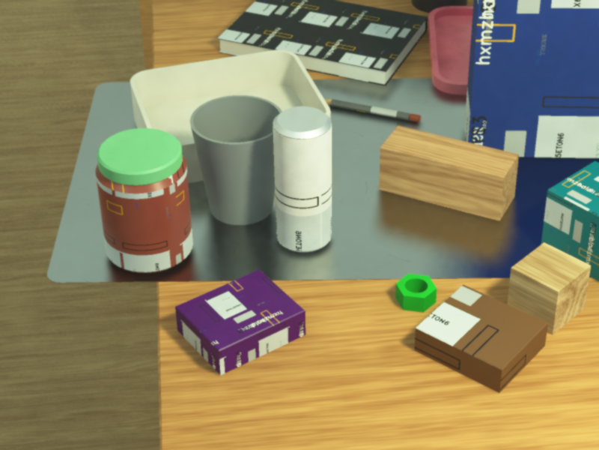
More than 0.66 m between the camera and the can @ <302, 178>? Return JSON.
Answer: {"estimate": true}
Depth of the cup @ <236, 164> from the viewer? Give it in metres. Return JSON.
Answer: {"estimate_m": 1.18}
Let me know whether the cube @ <549, 286> is farther from the camera than 0.56 m. Return JSON.
Answer: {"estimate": true}
Which lies at the greater depth: pixel <561, 259> or pixel <42, 97>? Return JSON.
Answer: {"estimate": "pixel <42, 97>"}
Which is the closer of the two, the box @ <240, 321> or pixel <514, 130>? Return JSON.
Answer: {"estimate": "box @ <240, 321>"}
